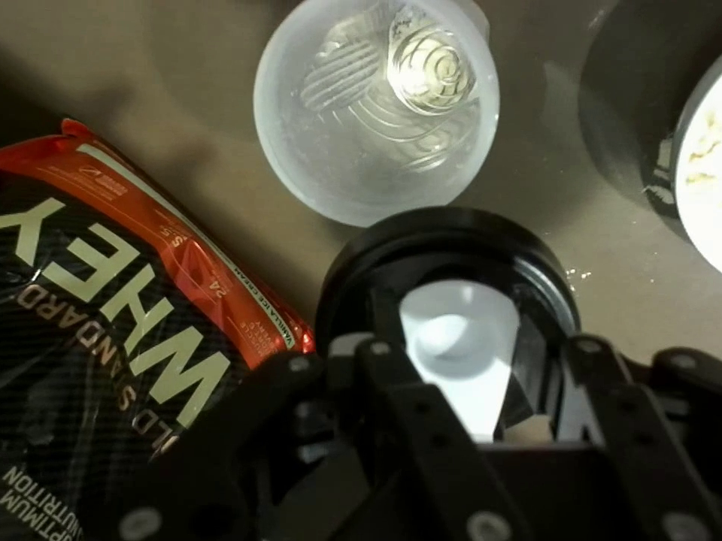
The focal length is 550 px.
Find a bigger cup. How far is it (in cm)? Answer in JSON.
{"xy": [377, 81], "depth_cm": 33.6}
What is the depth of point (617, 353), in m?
0.126
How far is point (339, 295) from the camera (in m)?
0.177
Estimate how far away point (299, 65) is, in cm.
21.8
